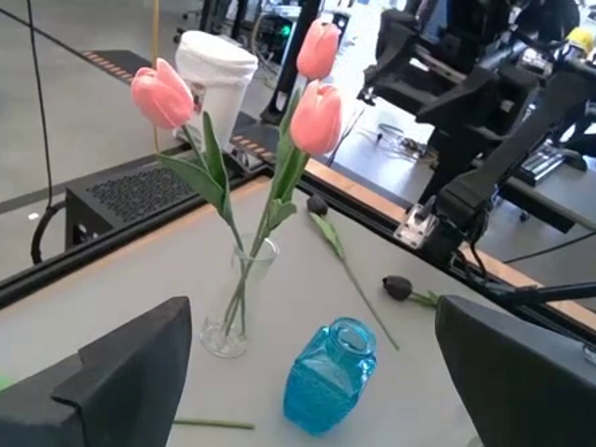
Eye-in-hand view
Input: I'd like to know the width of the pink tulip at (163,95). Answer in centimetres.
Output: Approximately 3.4 centimetres.
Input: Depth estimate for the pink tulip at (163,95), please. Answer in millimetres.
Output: Maybe 280 millimetres.
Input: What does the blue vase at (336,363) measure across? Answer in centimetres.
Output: Around 6.4 centimetres across.
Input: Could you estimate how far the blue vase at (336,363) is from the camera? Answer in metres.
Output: 0.392 metres from the camera.
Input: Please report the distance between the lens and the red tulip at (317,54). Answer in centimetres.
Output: It's 35.4 centimetres away.
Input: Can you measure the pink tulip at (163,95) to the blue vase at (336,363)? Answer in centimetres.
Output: I'd say 26.4 centimetres.
